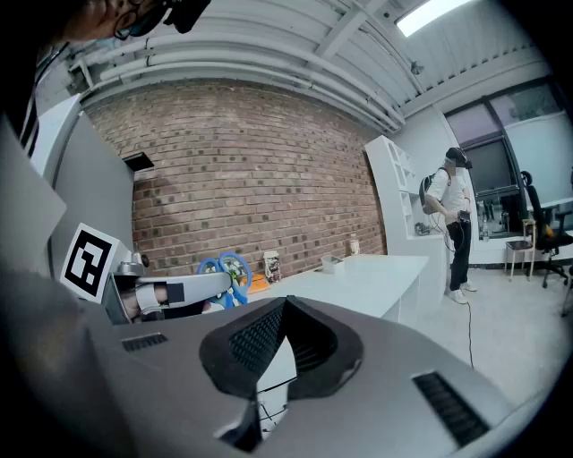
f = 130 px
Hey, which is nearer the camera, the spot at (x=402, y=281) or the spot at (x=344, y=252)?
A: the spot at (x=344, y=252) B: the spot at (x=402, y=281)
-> B: the spot at (x=402, y=281)
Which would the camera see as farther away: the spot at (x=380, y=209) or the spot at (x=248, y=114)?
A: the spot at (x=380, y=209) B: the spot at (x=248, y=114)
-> A: the spot at (x=380, y=209)
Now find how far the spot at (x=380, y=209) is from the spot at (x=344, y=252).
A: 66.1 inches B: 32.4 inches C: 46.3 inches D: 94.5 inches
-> B: 32.4 inches
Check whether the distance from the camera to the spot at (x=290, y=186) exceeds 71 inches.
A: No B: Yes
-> A: No
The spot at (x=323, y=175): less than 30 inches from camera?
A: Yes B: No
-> B: No
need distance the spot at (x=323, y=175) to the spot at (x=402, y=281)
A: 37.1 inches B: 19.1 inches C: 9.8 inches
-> A: 37.1 inches
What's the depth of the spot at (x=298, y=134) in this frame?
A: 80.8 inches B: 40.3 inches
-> B: 40.3 inches
